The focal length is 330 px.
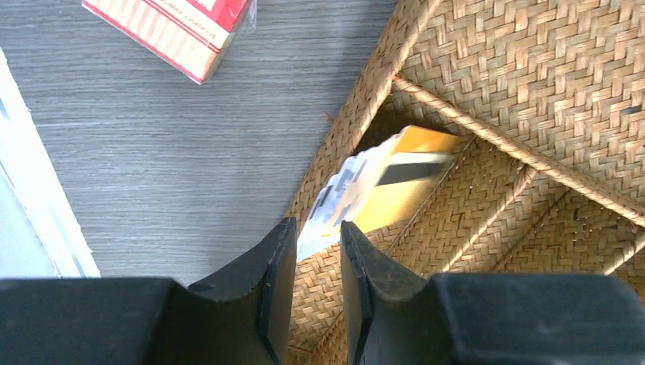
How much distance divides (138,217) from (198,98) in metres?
0.11

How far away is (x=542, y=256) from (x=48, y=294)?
270 mm

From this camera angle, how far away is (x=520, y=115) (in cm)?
20.4

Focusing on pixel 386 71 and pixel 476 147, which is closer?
pixel 386 71

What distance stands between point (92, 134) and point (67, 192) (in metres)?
0.05

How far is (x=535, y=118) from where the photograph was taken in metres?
0.20

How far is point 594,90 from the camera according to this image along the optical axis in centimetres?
19.7

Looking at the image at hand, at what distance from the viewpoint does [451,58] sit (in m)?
0.19

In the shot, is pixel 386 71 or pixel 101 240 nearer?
pixel 386 71

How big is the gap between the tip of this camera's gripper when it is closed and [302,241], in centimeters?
1.9

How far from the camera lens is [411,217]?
241mm

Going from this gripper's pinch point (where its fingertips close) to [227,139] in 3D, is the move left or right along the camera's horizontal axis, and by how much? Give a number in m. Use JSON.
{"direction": "left", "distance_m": 0.059}

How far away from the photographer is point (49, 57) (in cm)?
19.1

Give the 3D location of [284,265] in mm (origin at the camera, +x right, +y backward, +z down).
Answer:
(-11, -98, 24)

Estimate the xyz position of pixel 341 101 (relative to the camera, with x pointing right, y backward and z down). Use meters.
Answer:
(0.011, -0.202, -0.050)

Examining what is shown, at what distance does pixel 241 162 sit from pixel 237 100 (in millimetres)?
42

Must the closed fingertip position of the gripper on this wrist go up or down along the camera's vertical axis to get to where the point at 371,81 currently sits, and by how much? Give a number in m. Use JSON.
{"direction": "up", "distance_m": 0.067}

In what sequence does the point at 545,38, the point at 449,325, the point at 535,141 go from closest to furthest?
the point at 449,325 → the point at 545,38 → the point at 535,141

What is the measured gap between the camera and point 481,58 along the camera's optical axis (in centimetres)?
18.9

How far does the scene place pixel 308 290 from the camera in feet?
0.89

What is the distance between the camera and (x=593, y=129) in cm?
20.8

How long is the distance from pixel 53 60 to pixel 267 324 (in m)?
0.22

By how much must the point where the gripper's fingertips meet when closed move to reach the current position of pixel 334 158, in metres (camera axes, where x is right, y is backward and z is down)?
(0.009, -0.021, -0.031)

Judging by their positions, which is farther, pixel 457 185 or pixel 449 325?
pixel 457 185

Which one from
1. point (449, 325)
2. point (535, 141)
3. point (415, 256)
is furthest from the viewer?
point (415, 256)

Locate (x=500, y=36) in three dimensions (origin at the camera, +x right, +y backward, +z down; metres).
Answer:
(0.100, -0.183, -0.083)

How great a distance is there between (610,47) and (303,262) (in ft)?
0.78
